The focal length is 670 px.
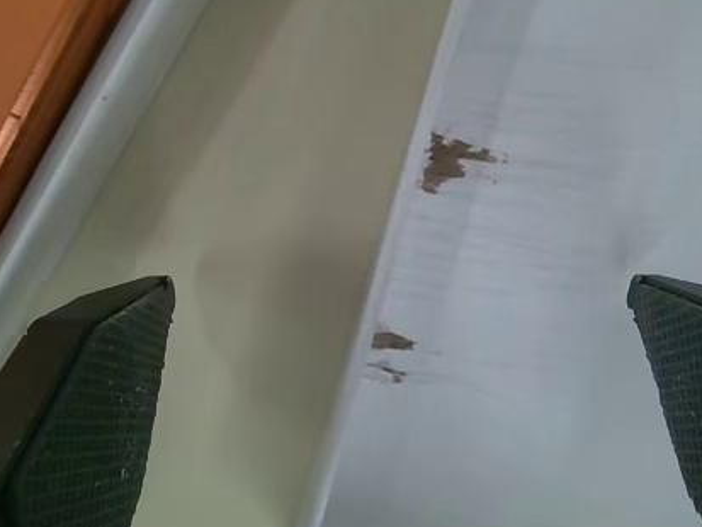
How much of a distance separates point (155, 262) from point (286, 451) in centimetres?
4.3

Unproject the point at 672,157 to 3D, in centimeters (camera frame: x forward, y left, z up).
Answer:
(12.1, -5.8, 1.9)

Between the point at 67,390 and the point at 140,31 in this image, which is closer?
the point at 67,390

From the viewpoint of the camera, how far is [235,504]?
4.98 inches

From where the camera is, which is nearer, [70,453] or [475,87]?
[70,453]

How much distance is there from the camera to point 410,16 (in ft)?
0.377

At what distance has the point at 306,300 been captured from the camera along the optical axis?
123 millimetres

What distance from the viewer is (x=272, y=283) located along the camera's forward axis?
0.401ft

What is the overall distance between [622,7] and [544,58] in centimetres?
1.6

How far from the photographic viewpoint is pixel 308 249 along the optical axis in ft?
0.398

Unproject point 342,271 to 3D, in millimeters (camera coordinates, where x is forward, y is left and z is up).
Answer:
(122, 2, -1)

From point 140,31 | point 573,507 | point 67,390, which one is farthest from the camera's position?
point 573,507

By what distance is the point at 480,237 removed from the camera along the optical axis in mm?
123

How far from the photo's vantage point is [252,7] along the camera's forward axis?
0.114m

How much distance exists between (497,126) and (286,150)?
38 millimetres

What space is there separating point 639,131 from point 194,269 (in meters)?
0.084

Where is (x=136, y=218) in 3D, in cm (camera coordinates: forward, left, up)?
(11.8, 3.8, 0.8)

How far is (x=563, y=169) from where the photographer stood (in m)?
0.121

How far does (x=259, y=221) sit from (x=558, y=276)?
0.056 metres

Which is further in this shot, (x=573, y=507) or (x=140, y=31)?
(x=573, y=507)

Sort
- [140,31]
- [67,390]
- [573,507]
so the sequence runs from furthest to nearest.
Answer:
[573,507]
[140,31]
[67,390]

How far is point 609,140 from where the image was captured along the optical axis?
0.120 metres
